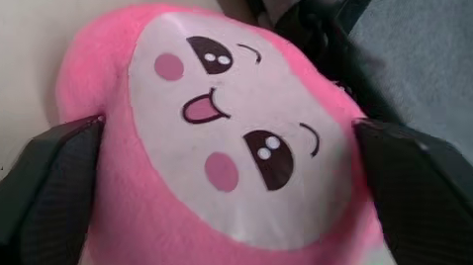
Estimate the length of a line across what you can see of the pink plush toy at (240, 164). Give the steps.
Physical span: about 6.4 cm
Endpoints: (97, 186), (357, 147)
Span in pixels = sqrt((357 - 97)^2 + (186 - 147)^2) = 263 px
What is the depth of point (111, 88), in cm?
9.8
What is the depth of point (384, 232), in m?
0.085
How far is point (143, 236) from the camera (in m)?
0.083
